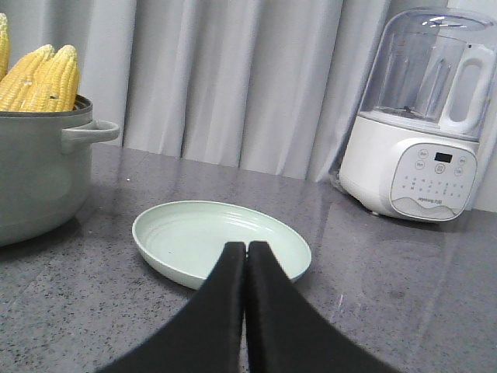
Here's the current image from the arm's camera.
The distance separating the pot from the fingertips is 29.9 centimeters.
The Euclidean distance from the gripper fingertips to the white plate is 34.5 centimeters.
The arm's lateral step to align the jaws with the corn cob at (16, 83) is 25.8 centimeters left.
In this image, the depth of the corn cob at (16, 83) is roughly 43.6 centimeters.
Viewed through the wrist-mounted camera, the corn cob at (16, 83) is displaced vertically from the gripper's boresight by 1.0 centimeters up.
